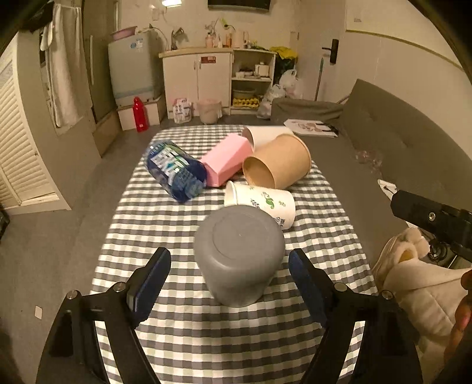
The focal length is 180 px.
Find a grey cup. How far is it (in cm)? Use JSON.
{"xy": [239, 254], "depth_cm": 11.9}
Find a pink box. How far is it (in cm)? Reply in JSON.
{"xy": [227, 159], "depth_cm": 29.1}
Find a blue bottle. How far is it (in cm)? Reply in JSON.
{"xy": [175, 171], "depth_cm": 24.0}
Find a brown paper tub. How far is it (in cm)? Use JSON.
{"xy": [277, 162], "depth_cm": 25.4}
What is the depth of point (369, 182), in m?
0.676
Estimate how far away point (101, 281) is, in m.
0.181
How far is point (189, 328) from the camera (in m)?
0.156
